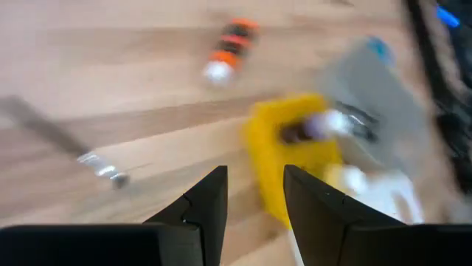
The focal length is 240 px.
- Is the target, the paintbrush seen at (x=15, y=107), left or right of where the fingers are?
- Left.
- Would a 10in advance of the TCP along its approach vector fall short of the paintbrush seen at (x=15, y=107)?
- No.
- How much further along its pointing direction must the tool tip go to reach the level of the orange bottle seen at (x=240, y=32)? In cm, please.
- 25.0cm.
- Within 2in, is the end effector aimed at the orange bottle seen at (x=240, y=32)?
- No.
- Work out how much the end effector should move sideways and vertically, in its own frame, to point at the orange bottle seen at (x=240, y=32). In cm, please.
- Left 0.8cm; up 7.6cm.
